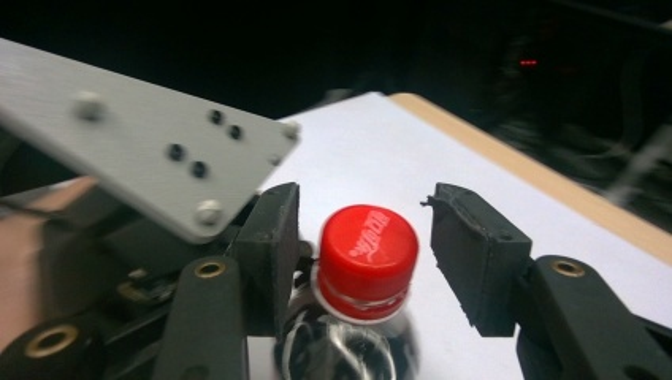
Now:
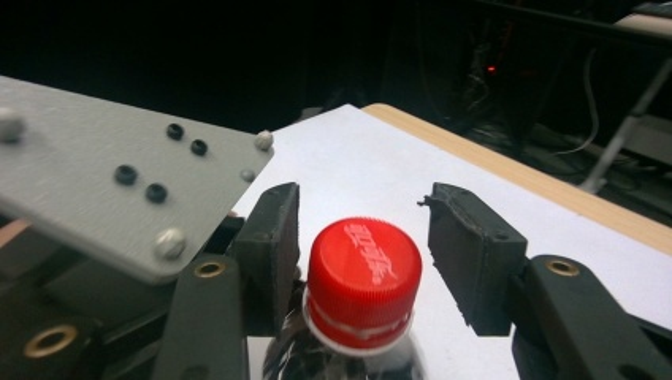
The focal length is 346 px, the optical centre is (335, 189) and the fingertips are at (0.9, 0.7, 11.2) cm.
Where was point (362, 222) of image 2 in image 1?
[370, 209]
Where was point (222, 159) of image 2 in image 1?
[254, 143]
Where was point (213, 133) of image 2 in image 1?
[247, 120]
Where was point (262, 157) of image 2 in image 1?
[288, 144]
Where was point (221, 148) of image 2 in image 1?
[253, 133]
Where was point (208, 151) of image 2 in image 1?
[242, 135]
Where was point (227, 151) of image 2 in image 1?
[258, 136]
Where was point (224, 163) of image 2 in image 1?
[255, 147]
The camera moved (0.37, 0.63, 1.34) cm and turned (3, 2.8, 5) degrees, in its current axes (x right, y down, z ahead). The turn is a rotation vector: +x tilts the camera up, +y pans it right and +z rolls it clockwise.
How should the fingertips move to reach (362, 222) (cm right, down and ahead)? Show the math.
Match in image 1: (370, 209)
Lens distortion: small
Corrected for the turn = (370, 209) rotated by (-3, -2.8, -5) degrees = (356, 225)
Shift in x = 356 - 362 = -6 px, too small to triangulate
Estimated depth ≈ 8.9 cm
Right of the camera = (x - centre x) · depth / focal length = (362 - 335) · 8.9 / 346 = 0.7 cm
Down from the camera = (y - centre y) · depth / focal length = (222 - 189) · 8.9 / 346 = 0.8 cm
From the fingertips = (right, down, depth) - fingertips = (0.7, 0.8, 8.9) - (0.9, 0.7, 11.2) = (-0.2, 0.1, -2.3) cm
Between the fingers? yes
